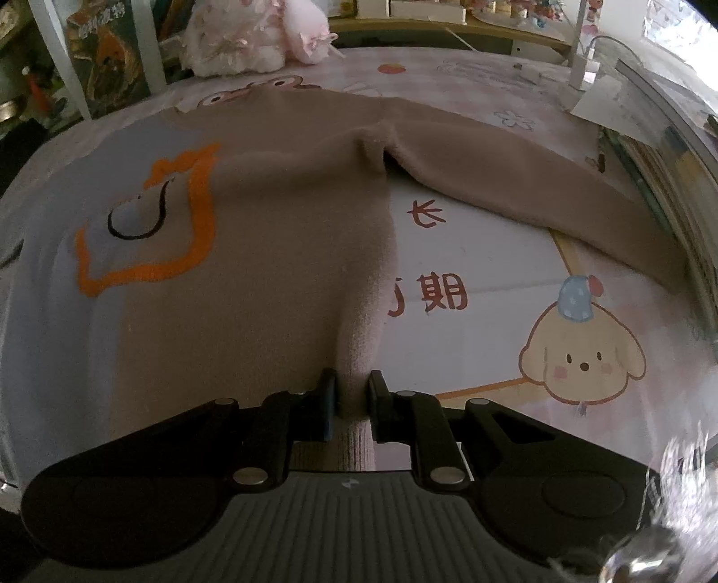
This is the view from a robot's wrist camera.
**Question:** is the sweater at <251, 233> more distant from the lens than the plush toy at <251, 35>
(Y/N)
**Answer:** N

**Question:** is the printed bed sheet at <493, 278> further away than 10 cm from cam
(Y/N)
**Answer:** Y

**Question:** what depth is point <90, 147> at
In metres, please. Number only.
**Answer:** 0.358

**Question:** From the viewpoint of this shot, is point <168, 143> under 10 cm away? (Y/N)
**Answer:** N

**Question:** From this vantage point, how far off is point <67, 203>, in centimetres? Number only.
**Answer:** 25.4

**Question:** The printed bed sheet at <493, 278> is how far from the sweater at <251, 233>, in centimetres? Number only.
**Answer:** 15.2

